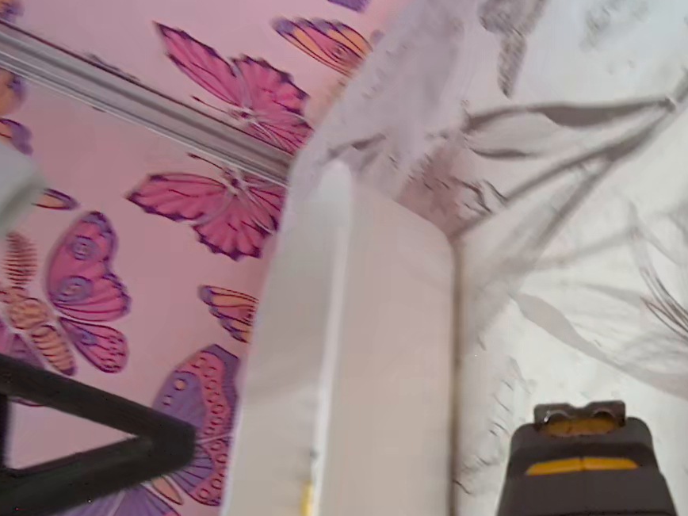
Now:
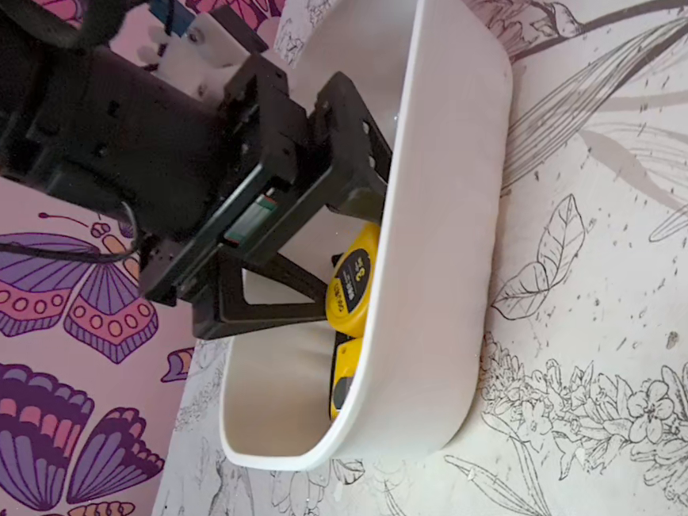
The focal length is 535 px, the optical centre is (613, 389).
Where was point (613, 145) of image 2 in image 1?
[542, 304]
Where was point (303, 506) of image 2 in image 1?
out of view
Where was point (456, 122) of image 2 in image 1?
[392, 316]
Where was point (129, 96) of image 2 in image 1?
moved
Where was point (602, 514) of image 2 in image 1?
out of view
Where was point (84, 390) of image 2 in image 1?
out of view
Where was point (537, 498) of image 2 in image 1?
out of view
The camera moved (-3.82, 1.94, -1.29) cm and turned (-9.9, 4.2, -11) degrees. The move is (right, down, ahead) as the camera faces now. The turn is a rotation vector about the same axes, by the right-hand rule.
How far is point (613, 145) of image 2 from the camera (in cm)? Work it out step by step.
Same point in image 1: (542, 304)
Lens distortion: small, but non-square pixels can throw off triangulation
Depth by eye ≈ 23.9 cm
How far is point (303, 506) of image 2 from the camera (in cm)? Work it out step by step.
Same point in image 1: out of view, so can't triangulate
Depth by eye ≈ 36.1 cm
